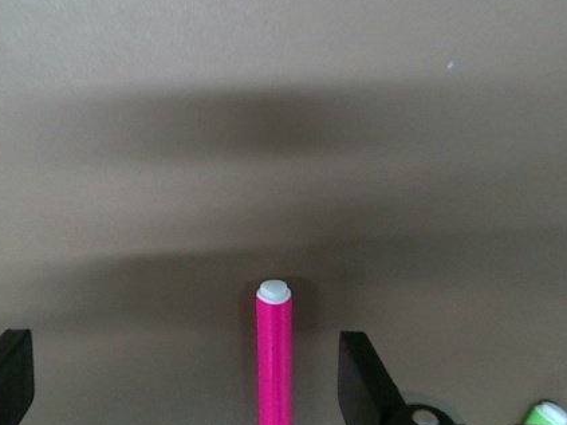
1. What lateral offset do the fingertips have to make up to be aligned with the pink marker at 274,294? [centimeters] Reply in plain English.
For the fingers to line up with the pink marker at 274,294, the hand should shift 3.4cm right.
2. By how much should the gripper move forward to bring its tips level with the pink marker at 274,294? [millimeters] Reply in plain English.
Ignoring sideways offset, the pink marker at 274,294 is ahead of the fingertips along the tool axis by 68mm.
